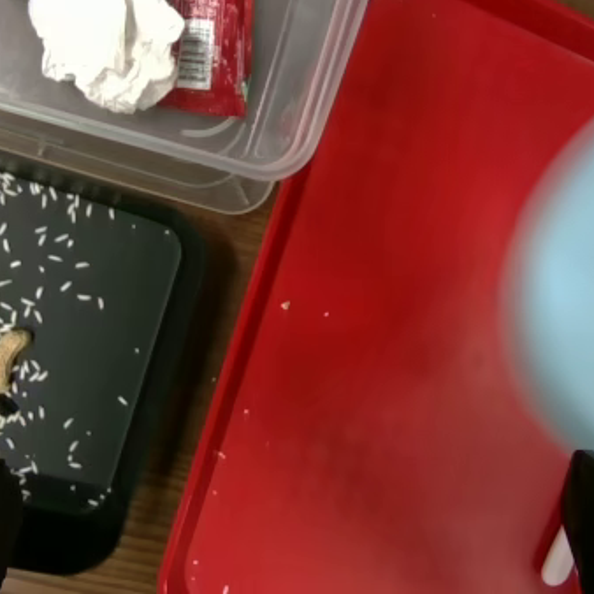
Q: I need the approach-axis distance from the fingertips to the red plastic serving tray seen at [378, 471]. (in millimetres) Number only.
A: 187
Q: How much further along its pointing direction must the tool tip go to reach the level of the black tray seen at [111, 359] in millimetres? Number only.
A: 182
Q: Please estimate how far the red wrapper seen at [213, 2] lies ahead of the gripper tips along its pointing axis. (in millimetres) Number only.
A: 236
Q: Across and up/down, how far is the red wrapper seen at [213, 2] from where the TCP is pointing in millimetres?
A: left: 37, up: 72
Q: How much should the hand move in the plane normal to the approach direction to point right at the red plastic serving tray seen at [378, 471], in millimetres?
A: right: 53, down: 183
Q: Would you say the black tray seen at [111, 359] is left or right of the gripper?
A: left
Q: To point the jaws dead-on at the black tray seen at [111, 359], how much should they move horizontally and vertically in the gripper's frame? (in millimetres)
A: left: 95, down: 99
